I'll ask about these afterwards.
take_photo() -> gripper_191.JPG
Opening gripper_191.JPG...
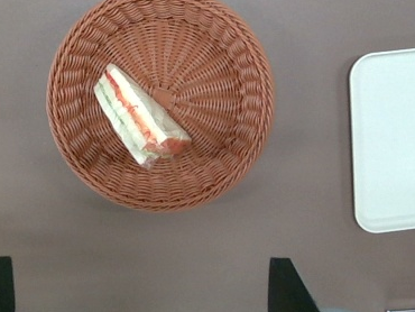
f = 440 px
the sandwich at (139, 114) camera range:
51.3 cm
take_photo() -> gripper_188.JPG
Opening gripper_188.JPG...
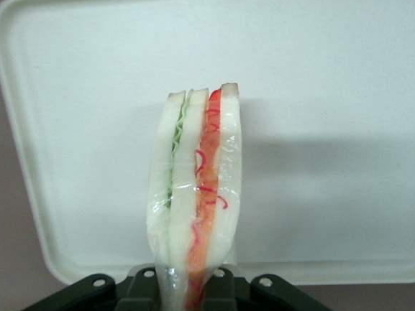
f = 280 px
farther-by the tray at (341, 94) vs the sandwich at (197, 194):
10.0 cm
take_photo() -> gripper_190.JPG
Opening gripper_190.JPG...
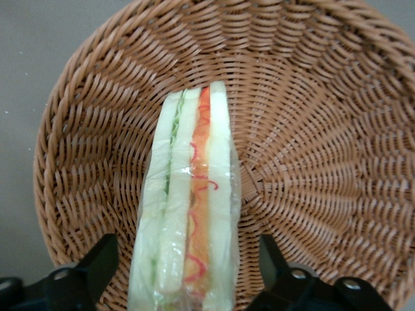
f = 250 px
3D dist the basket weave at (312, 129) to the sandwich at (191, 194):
12.6 cm
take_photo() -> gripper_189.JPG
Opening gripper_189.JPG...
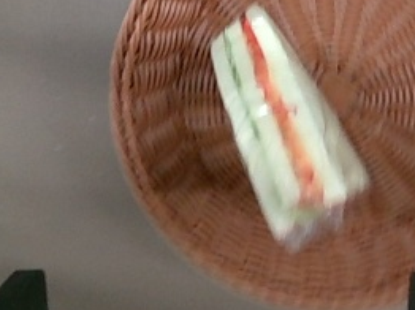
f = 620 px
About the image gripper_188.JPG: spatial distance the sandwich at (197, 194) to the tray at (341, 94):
16.7 cm
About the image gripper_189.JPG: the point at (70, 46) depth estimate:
45.9 cm
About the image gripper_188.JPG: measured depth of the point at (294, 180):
24.8 cm
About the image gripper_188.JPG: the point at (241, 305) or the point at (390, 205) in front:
the point at (241, 305)
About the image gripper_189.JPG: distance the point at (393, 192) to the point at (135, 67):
20.5 cm
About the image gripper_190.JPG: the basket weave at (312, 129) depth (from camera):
20.6 cm
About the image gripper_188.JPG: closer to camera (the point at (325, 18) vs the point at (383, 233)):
the point at (325, 18)
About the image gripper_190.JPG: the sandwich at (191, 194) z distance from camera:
13.4 cm
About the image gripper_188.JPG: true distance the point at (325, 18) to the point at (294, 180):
13.4 cm
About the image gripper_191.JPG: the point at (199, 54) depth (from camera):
58.3 cm
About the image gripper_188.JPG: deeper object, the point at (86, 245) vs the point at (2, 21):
the point at (86, 245)
